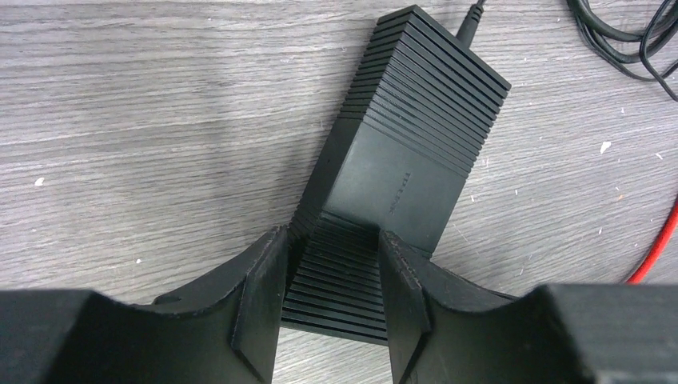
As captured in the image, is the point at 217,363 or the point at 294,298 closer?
the point at 217,363

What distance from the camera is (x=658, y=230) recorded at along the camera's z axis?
11.00 inches

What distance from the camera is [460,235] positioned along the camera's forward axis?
20.4cm

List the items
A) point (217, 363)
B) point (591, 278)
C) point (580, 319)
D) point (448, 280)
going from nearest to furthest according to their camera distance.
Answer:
point (580, 319) → point (217, 363) → point (448, 280) → point (591, 278)

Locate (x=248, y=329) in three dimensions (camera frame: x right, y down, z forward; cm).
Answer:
(-2.1, 3.1, 8.1)

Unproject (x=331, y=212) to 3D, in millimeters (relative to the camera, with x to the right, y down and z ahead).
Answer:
(-3, 7, 139)

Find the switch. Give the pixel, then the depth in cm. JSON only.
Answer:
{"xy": [408, 136], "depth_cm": 14.3}

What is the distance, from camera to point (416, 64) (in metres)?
0.139

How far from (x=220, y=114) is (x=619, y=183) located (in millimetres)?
277

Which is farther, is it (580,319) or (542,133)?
(542,133)

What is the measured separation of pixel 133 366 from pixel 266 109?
0.123m

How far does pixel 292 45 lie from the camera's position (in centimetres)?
14.9

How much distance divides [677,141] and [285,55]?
309 millimetres

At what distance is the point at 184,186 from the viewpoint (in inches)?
5.68

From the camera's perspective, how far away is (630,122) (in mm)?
241

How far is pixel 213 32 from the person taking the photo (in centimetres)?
13.7

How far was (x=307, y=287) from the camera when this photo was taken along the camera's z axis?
0.142m

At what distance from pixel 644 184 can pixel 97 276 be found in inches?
14.00
